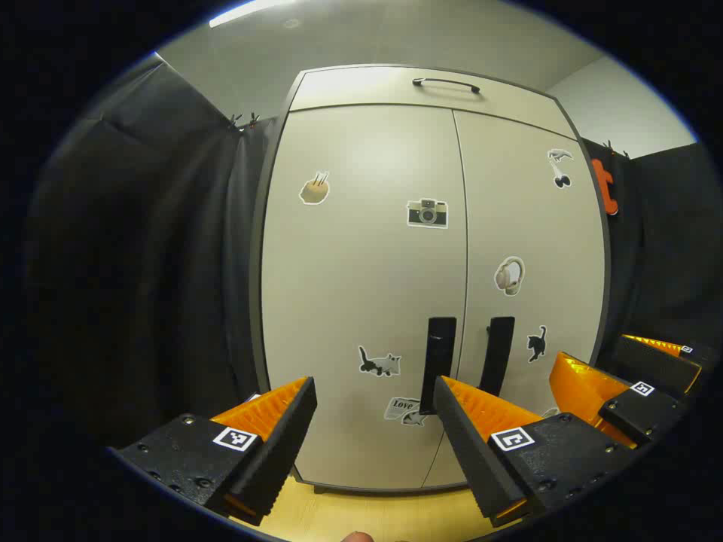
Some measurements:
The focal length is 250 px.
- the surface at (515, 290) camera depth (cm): 26.9
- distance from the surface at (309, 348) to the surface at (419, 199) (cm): 25.1
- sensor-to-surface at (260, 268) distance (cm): 29.3
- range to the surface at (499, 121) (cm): 27.7
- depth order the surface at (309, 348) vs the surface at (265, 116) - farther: surface at (265, 116)
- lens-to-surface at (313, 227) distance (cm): 28.6
